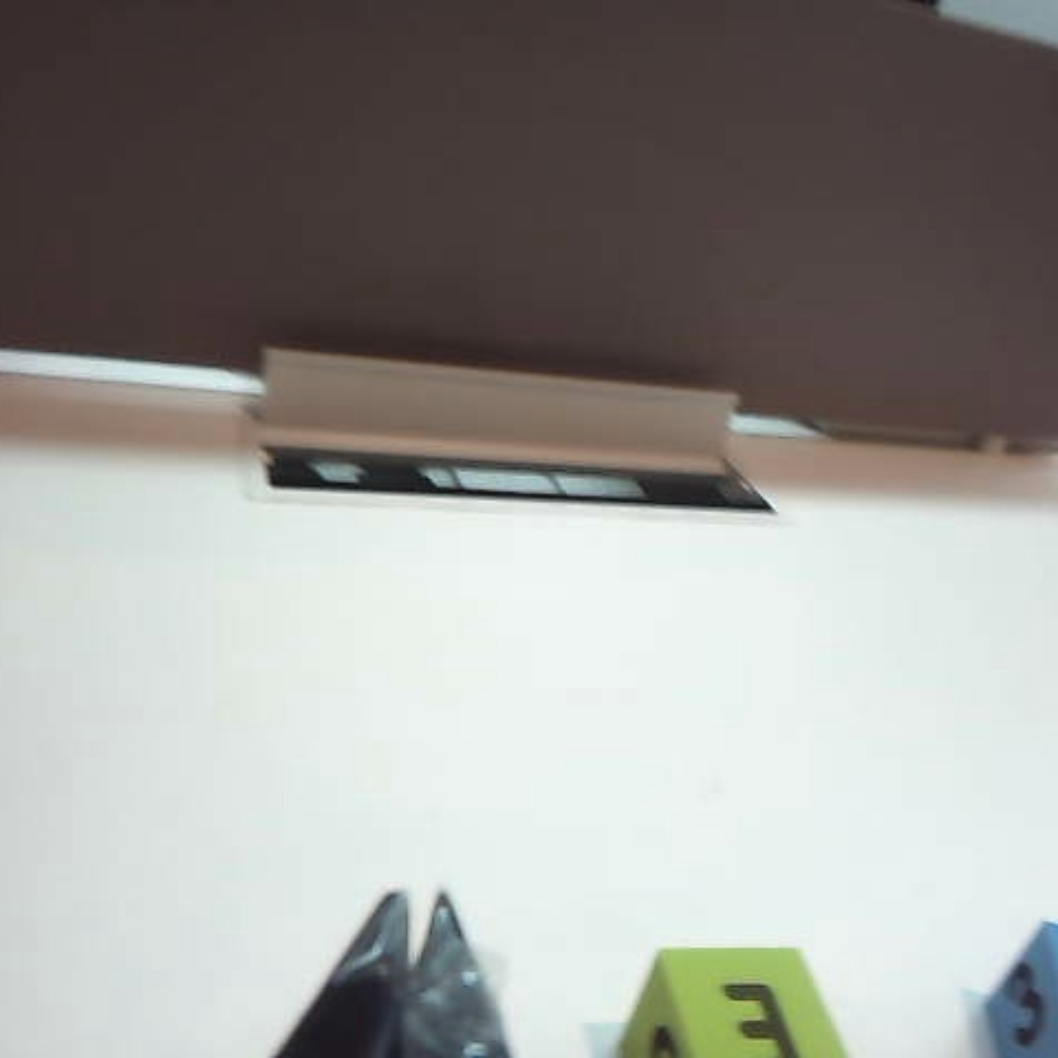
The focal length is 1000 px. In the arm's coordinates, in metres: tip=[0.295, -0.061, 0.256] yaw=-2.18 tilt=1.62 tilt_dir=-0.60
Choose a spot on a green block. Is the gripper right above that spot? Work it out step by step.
Green block: pixel (713, 1001)
Where the gripper would land: below the picture
Offset right in the picture ~ 0.102 m
Offset up in the picture ~ 0.151 m
Picture right, in the arm's axes = (cos(yaw), sin(yaw)) = (cos(-2.18), sin(-2.18)) = (-0.572, -0.820)
Picture up, in the arm's axes = (-sin(yaw), cos(yaw)) = (0.820, -0.572)
Move = offset right * picture right + offset up * picture up = 0.102 * (-0.572, -0.820) + 0.151 * (0.820, -0.572) = (0.065, -0.170) m
New position = tip + move = (0.295, -0.061) + (0.065, -0.170) = (0.360, -0.231) m
Length of the move = sqrt(0.065**2 + (-0.170)**2) = 0.182 m
Lined up (within 0.02 m)? 0.182 >= 0.02, so no
